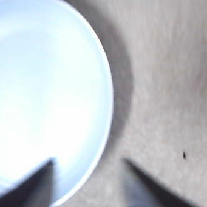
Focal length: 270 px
1. After going 30 cm forward, am I still short of the empty light-blue plate at pixel (17, 94)? (yes/no)
No
2. To get my fingers lined up with the empty light-blue plate at pixel (17, 94), which way and how far do I move sideways? (in cm) Reply in plain English.
Just about 7.0 cm left.
